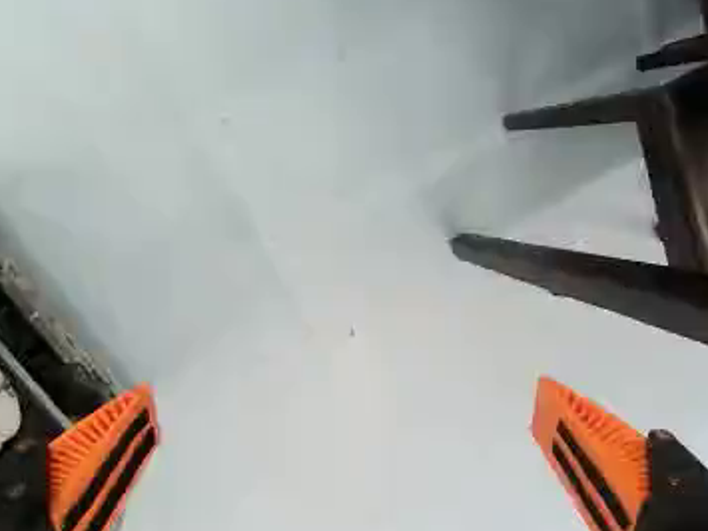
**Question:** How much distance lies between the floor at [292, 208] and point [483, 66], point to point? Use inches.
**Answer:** Around 19.3 in.

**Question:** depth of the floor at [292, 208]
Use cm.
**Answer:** The floor at [292, 208] sits about 96.3 cm away.

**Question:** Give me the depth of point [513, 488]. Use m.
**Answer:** Looks like 1.236 m.

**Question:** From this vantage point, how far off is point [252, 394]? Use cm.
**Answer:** It's roughly 100.2 cm from the lens.

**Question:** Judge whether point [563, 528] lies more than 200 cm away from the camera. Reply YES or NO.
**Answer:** NO

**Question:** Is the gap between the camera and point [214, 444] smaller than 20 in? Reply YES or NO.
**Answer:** NO

